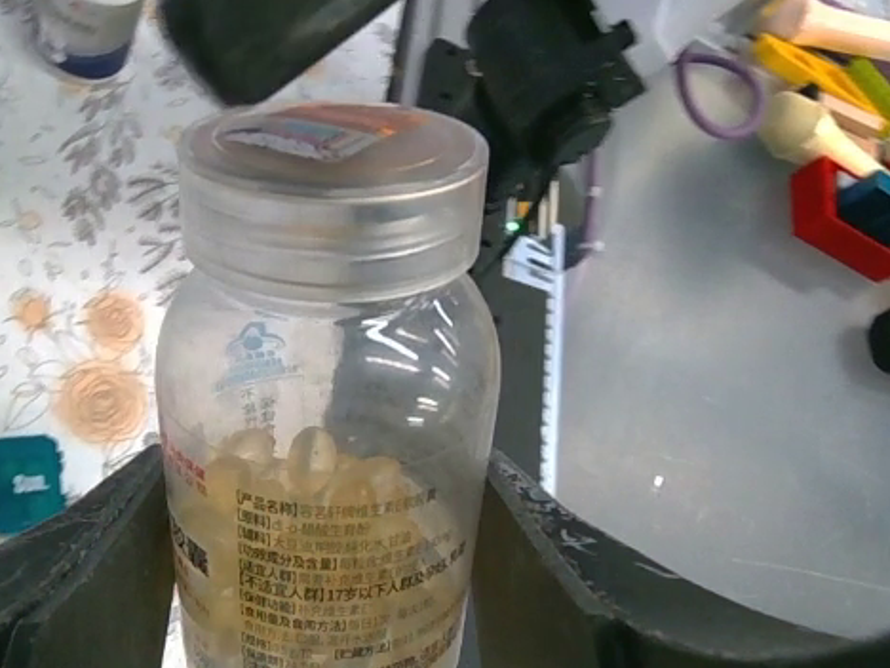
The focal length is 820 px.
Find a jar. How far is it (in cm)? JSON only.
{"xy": [328, 345], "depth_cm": 9.7}
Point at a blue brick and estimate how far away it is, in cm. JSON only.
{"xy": [19, 457], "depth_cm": 33.3}
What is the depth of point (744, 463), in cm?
53.7
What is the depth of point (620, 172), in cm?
59.4
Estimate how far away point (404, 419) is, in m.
0.101
